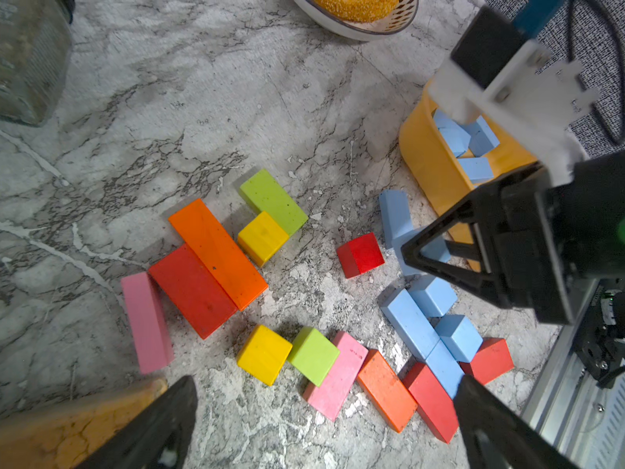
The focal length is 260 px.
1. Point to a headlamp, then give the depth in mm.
Headlamp not found
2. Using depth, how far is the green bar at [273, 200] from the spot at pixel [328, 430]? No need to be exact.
185 mm
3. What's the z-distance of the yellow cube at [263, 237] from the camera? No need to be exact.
206 mm
